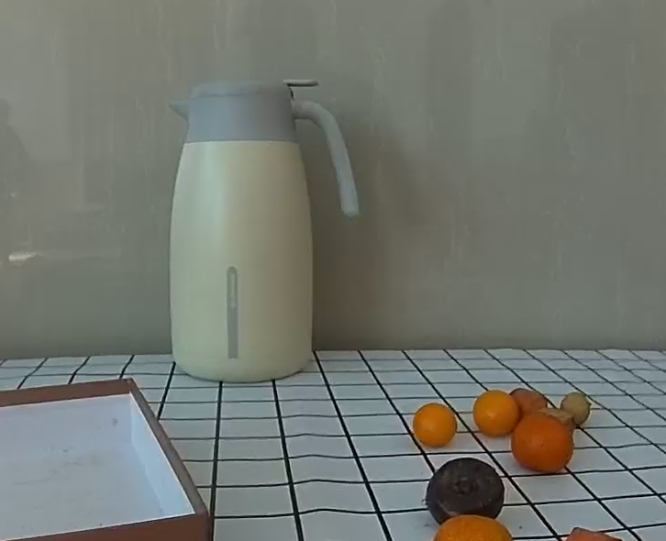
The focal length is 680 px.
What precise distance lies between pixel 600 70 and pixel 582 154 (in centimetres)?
11.0

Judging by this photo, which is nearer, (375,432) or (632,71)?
(375,432)

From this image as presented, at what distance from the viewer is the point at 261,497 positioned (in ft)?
1.277

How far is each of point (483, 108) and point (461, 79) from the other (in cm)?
4.1

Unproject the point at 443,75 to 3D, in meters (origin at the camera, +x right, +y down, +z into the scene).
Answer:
(0.122, -0.221, 0.742)

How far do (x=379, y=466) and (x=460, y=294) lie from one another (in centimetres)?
36.7

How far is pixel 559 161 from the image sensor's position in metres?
0.769

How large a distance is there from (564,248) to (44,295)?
0.592 meters

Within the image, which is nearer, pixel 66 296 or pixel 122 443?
pixel 122 443

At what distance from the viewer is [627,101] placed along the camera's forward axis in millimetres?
771

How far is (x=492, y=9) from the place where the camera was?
0.740 meters

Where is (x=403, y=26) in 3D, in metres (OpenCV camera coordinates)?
(0.079, -0.275, 0.731)

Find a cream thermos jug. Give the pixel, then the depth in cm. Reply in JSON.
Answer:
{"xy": [240, 239], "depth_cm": 59.4}

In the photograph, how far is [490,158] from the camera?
759mm

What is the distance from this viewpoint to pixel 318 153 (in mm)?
729

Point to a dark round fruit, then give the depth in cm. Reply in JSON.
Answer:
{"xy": [464, 490], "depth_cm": 35.4}

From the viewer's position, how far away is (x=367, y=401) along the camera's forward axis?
1.878 feet

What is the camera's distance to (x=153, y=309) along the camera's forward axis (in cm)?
73.1
